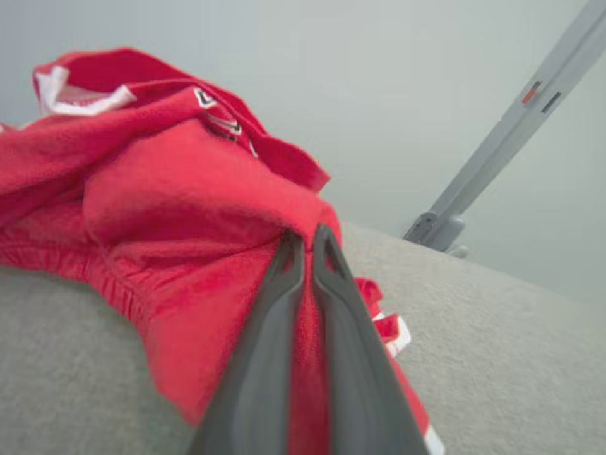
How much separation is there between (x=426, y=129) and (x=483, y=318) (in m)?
0.357

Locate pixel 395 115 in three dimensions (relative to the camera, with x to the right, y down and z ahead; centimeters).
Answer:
(14.7, -17.8, 48.1)

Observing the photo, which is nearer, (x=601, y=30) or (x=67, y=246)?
(x=67, y=246)

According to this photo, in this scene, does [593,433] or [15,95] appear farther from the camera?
[15,95]

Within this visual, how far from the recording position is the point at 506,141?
49.0cm

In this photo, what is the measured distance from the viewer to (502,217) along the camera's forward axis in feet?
1.940

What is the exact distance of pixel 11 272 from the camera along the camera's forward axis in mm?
134

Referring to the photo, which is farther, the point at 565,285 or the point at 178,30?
the point at 565,285

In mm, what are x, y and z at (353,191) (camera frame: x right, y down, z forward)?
(97, -69, 580)

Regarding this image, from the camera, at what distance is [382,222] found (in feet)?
2.035

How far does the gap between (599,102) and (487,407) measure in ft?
1.718

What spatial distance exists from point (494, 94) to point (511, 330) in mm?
375

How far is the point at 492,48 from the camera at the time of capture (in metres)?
0.405

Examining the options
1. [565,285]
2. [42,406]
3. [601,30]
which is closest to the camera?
[42,406]

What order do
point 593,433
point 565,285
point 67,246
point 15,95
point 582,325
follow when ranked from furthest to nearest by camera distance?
point 565,285, point 15,95, point 582,325, point 593,433, point 67,246

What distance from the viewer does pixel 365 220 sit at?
0.621m

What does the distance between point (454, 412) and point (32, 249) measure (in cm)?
21.7

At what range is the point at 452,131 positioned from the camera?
1.596 ft

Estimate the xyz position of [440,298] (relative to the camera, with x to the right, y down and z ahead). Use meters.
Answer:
(0.096, 0.050, 0.217)

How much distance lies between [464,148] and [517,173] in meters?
0.115

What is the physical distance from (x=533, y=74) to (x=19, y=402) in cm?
59.8

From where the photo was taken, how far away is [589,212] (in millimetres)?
556

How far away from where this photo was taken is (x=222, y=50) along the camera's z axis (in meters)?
0.445
